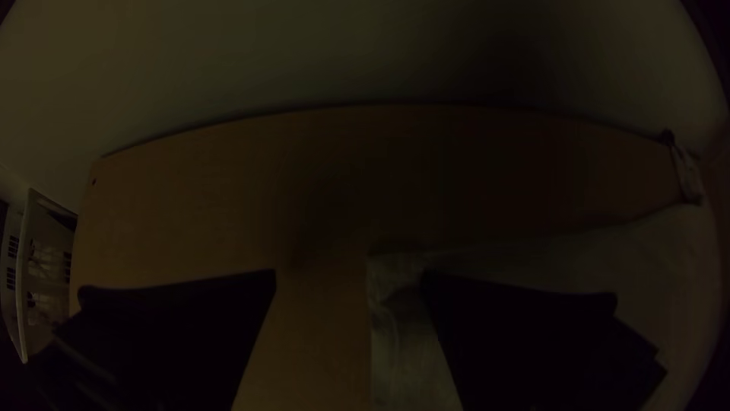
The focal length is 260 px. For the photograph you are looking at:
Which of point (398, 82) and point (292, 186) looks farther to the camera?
point (398, 82)

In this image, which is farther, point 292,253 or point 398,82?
point 398,82

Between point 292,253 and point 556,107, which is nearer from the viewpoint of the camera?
point 292,253

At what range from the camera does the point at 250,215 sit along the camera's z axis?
138 mm

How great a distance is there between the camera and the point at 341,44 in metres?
0.140

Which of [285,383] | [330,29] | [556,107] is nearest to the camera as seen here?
[285,383]

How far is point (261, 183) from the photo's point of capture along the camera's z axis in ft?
0.470

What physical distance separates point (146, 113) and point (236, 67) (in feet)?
0.334

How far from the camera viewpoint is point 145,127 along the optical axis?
0.179m

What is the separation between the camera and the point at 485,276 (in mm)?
113

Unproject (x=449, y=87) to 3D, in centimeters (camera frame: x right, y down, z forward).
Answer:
(7.4, -8.8, 16.8)

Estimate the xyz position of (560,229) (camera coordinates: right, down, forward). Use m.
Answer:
(0.123, 0.012, 0.116)

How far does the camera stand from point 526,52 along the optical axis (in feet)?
0.419

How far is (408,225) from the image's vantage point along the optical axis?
127 millimetres

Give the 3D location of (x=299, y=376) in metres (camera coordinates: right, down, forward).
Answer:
(-0.024, 0.082, 0.108)

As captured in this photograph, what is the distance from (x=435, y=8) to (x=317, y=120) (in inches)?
3.98

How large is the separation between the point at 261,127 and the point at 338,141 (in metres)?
0.053

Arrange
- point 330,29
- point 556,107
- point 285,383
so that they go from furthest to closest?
1. point 556,107
2. point 330,29
3. point 285,383

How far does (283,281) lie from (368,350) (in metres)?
0.053

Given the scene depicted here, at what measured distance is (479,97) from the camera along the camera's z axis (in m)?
0.168

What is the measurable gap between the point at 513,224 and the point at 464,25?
122 millimetres

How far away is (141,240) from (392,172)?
173mm

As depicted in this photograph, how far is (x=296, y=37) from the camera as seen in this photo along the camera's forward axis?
0.437 feet
